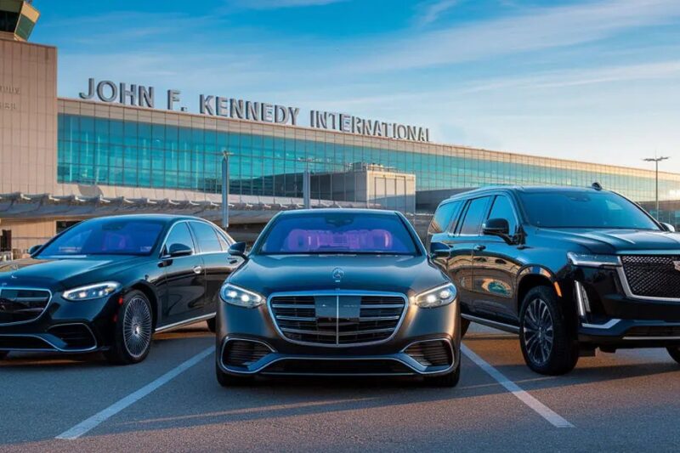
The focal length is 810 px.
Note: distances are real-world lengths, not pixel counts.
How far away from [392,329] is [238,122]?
6750 cm

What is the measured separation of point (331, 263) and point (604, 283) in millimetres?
2423

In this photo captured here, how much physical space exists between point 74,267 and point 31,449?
3784mm

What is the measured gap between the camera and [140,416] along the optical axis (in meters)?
5.82

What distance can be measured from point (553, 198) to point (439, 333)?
133 inches

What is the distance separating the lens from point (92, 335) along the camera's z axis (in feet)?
26.2

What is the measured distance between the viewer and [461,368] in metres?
8.10

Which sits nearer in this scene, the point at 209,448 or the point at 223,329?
the point at 209,448

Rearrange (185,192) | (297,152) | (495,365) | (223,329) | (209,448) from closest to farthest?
(209,448) < (223,329) < (495,365) < (185,192) < (297,152)

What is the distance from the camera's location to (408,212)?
71.9 metres

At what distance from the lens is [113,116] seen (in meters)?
64.5

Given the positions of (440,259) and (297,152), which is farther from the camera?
(297,152)

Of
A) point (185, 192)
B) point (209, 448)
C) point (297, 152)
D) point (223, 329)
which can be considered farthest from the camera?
point (297, 152)

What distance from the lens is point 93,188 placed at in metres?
61.9

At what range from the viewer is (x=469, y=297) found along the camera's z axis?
31.8 ft

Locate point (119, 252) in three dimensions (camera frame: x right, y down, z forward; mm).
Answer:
(-2587, 309, 9453)

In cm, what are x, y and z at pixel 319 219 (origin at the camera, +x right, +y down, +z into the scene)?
(-21, -7, 820)

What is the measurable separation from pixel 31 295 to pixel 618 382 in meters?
5.67

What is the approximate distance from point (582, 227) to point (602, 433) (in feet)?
11.9

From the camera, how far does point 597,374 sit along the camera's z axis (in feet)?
25.7

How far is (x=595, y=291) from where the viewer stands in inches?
282

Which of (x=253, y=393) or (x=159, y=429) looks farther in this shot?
(x=253, y=393)

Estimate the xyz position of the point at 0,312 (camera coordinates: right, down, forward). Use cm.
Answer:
(-333, 84, 790)
